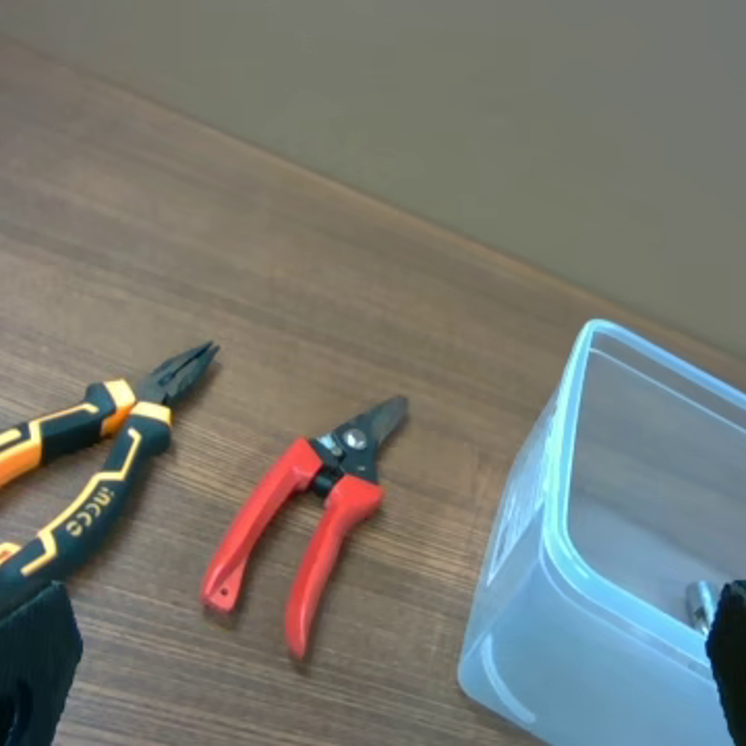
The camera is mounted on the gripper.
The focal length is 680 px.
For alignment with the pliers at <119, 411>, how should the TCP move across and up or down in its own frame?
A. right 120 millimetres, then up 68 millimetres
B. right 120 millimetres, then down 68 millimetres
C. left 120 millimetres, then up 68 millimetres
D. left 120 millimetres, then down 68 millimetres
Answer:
D. left 120 millimetres, then down 68 millimetres
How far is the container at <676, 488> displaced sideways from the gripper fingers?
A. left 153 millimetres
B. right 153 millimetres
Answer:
B. right 153 millimetres
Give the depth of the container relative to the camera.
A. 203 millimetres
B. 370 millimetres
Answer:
B. 370 millimetres
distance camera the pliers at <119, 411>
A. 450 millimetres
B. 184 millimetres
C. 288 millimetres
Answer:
C. 288 millimetres
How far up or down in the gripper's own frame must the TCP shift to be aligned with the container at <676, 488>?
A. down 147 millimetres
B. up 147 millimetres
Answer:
A. down 147 millimetres
